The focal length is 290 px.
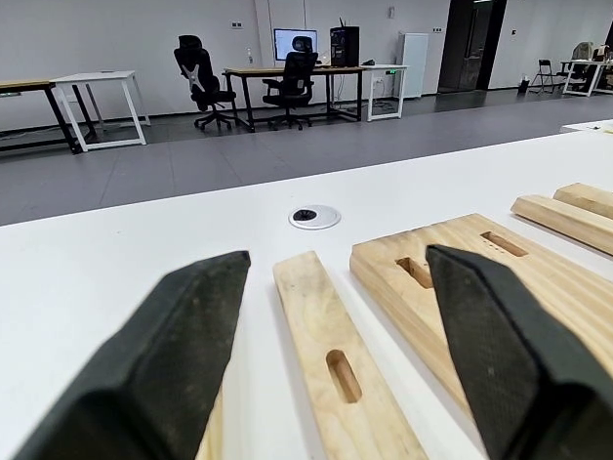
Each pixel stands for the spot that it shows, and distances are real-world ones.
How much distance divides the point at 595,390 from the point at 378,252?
20.3 cm

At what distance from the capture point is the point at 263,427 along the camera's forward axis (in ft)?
0.502

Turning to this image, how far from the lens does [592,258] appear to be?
264 millimetres

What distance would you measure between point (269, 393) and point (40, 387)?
0.150 metres

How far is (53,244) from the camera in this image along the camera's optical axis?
0.327 meters

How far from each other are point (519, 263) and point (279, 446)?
211mm

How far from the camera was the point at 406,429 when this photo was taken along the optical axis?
0.422 ft

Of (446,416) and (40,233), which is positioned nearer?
(446,416)

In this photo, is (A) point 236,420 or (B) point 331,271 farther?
(B) point 331,271

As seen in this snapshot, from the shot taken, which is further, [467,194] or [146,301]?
[467,194]

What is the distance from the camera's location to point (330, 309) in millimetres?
200

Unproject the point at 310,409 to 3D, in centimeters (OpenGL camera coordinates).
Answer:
(0.2, -9.9, -15.8)

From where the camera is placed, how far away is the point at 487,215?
1.147 feet

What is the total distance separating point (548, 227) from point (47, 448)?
398 millimetres

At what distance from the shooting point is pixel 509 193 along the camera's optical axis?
0.400m

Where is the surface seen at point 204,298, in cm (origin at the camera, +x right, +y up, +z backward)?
(-2.4, -1.6, -7.0)

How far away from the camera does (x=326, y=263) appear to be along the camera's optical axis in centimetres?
27.6

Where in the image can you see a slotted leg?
(335, 377)
